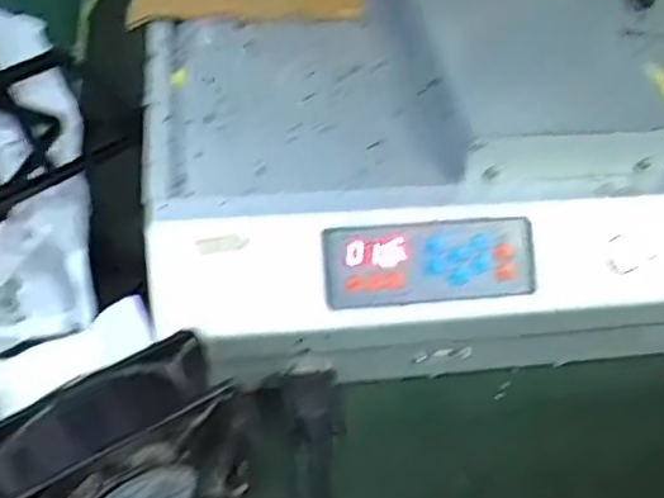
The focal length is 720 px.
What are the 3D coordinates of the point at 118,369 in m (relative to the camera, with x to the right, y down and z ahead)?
(-0.092, 0.052, 0.306)

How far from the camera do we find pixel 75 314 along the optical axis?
427 millimetres

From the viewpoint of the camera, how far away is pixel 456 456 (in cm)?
42.5

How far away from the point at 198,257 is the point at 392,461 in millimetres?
169

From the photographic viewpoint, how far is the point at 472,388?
44.6 centimetres

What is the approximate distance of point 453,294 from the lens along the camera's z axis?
0.39 metres

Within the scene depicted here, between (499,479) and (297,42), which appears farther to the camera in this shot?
(297,42)

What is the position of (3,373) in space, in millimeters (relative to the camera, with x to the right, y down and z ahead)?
(-192, 73, 414)

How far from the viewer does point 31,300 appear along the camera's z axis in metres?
0.44

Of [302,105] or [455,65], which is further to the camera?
[455,65]

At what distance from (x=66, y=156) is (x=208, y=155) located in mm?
165

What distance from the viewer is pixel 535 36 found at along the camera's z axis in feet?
1.80

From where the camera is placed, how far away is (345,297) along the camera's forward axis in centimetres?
37.9

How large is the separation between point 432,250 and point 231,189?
0.11 metres

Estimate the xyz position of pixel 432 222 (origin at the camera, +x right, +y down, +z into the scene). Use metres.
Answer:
(0.052, -0.013, 0.378)

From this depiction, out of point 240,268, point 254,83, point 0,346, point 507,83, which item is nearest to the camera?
point 240,268

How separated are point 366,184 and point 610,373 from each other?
204mm

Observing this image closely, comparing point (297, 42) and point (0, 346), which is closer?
point (0, 346)

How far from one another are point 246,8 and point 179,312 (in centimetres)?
23.7

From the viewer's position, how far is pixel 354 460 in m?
0.42

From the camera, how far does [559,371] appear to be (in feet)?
1.48

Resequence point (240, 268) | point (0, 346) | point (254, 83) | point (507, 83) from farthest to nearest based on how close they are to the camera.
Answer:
point (507, 83)
point (254, 83)
point (0, 346)
point (240, 268)

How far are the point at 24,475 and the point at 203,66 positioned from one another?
0.897 ft
